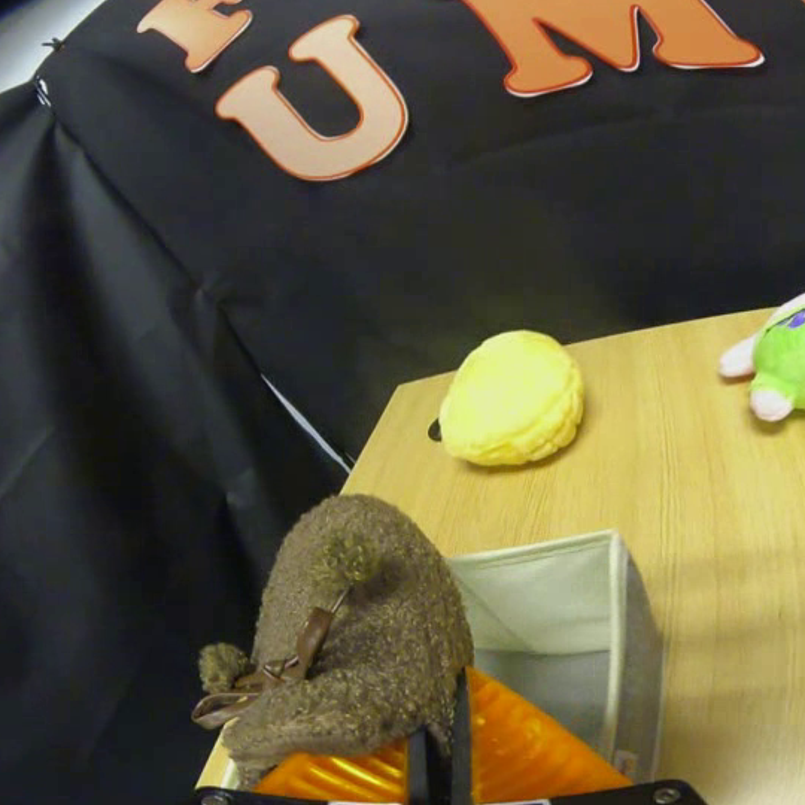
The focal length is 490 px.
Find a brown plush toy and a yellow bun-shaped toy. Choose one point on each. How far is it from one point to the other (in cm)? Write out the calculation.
Brown plush toy: at (364, 641), depth ≈ 12.4 cm
Yellow bun-shaped toy: at (518, 395), depth ≈ 45.6 cm
Gap in the image plane ≈ 16.3 cm
Depth gap = 45.6 − 12.4 = 33.2 cm
Distance = √(gap in the image plane² + depth gap²) = √(16.3² + 33.2²) = 37.0 cm
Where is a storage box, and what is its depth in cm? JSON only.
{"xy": [564, 626], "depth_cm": 28.0}
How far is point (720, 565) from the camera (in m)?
0.33
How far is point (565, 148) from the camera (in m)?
0.48
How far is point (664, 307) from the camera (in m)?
0.62
